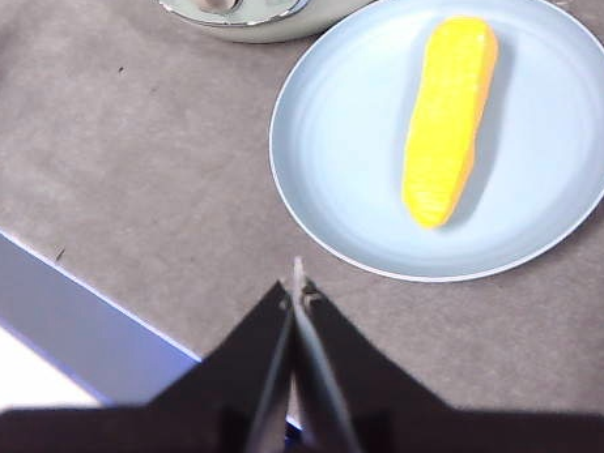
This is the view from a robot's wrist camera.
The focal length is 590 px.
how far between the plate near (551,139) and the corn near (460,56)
About 7.0 cm.
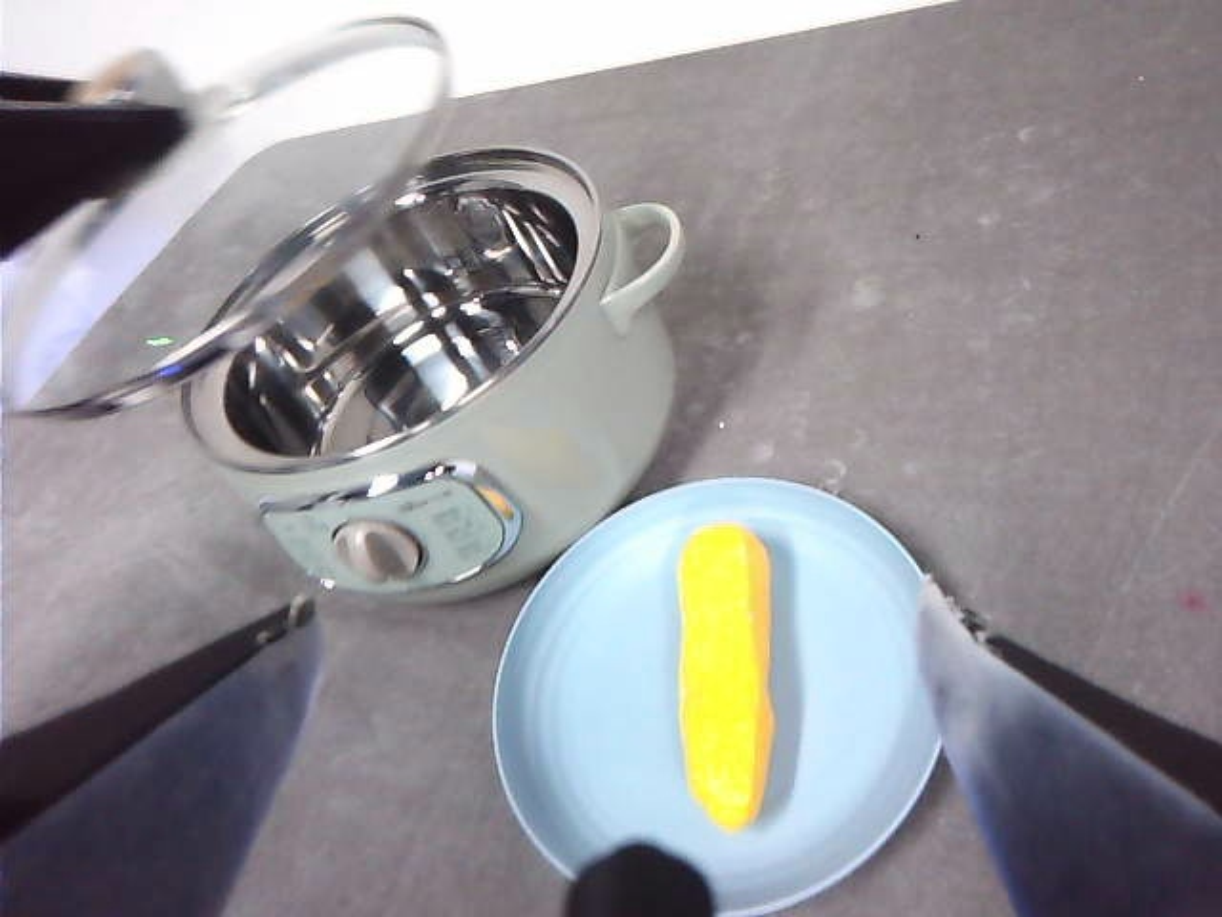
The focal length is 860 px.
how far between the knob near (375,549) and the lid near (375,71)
About 72.4 cm.
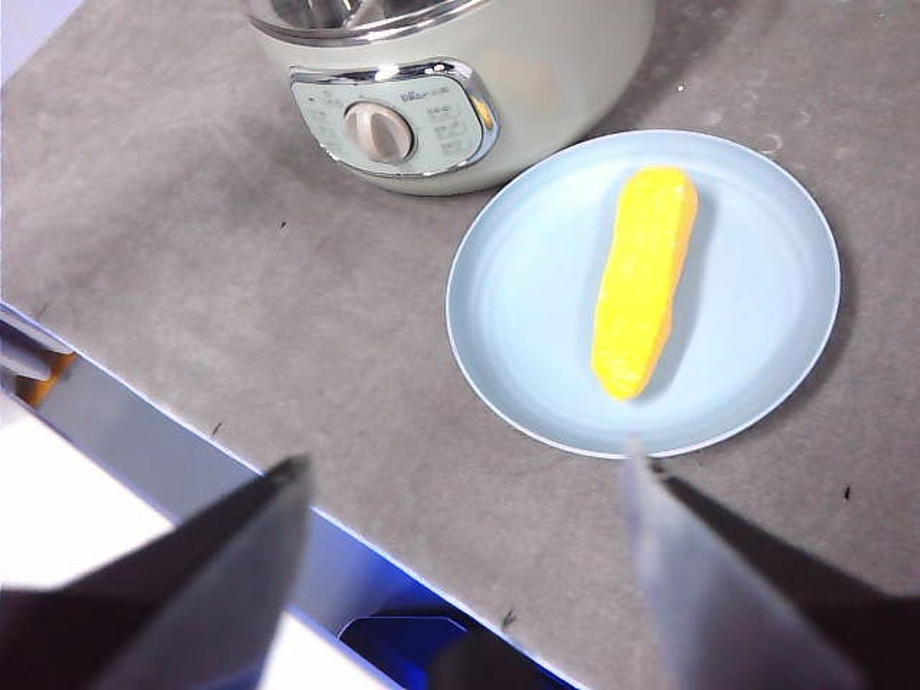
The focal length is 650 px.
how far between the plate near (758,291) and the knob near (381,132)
About 21.9 cm.
